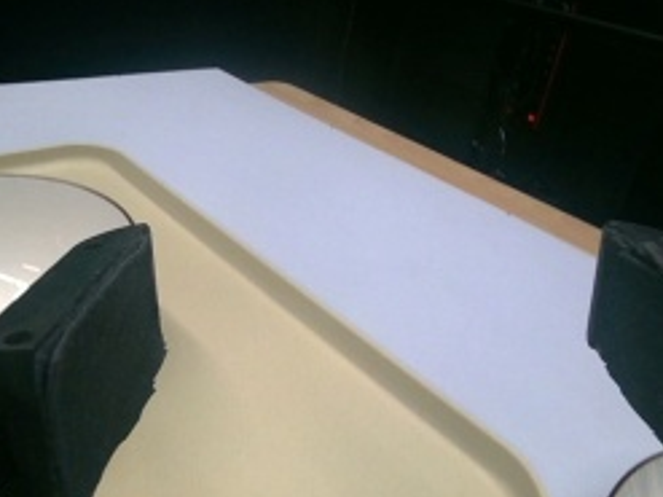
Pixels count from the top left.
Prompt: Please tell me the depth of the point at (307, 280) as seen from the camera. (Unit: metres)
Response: 0.339m.

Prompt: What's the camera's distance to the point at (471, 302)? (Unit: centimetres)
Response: 34.7cm.

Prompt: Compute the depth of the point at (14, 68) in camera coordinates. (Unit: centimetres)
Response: 82.5cm.

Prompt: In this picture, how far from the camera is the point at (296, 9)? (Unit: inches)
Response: 49.0in.

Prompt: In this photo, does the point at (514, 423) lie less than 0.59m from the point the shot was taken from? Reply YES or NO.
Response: YES.

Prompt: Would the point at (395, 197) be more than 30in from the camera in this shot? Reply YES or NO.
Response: NO.

